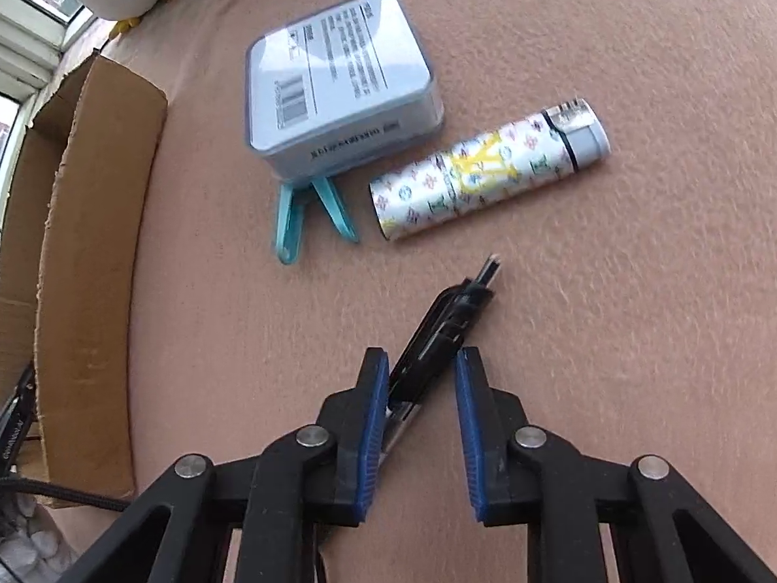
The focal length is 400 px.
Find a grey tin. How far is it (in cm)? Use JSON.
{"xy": [340, 83], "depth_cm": 12.8}
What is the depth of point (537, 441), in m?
0.08
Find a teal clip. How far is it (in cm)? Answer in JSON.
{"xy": [288, 223], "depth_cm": 14.6}
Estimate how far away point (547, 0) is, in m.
0.14
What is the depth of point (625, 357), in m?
0.11
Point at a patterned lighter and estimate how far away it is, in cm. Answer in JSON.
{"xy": [490, 175], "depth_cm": 12.7}
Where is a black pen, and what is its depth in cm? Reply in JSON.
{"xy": [451, 319], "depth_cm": 12.4}
